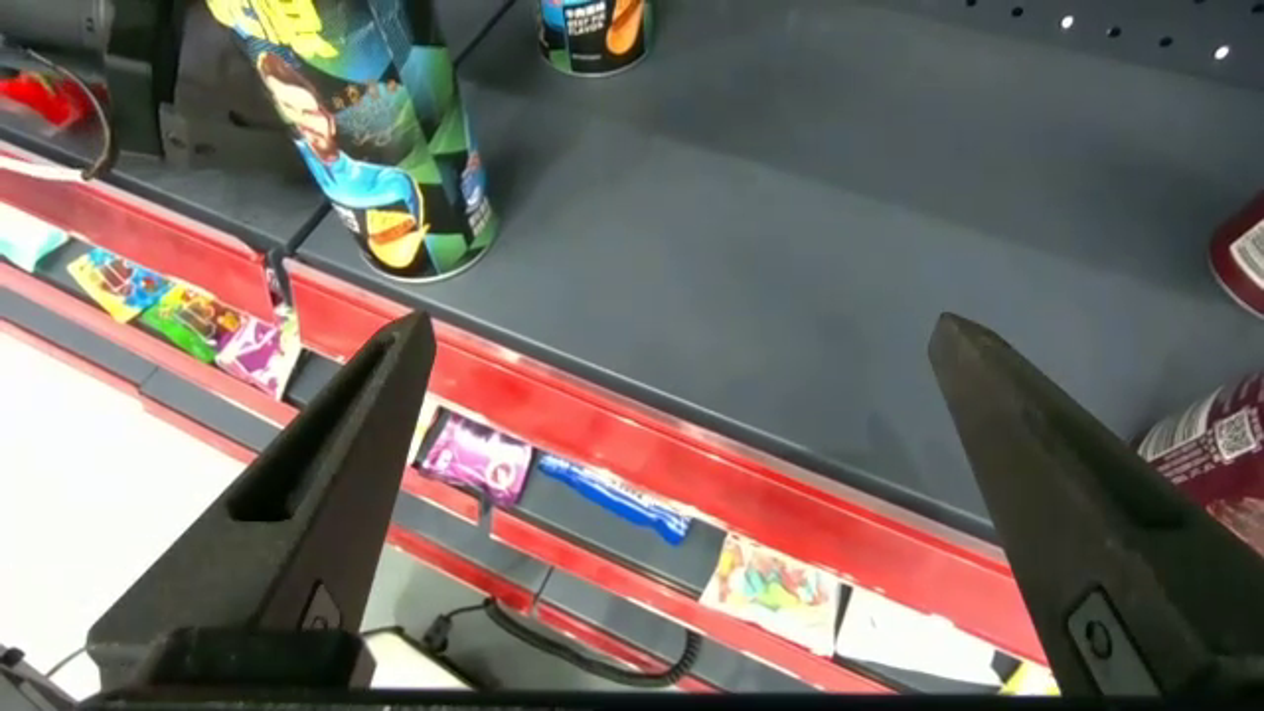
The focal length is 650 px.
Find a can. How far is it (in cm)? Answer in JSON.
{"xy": [348, 56], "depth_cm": 20.0}
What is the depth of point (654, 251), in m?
0.303
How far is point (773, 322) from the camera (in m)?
0.282
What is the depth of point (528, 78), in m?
0.367
